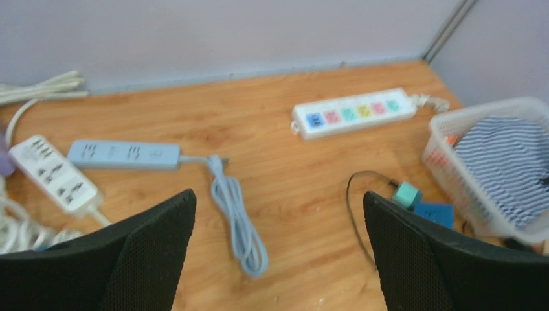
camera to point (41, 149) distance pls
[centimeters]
45 cm
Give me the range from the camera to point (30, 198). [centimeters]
43 cm
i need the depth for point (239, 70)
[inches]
27 in
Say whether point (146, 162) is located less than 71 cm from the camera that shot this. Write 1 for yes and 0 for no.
1
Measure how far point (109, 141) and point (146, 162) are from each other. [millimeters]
77 mm
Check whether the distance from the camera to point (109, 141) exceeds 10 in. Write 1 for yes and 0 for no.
1
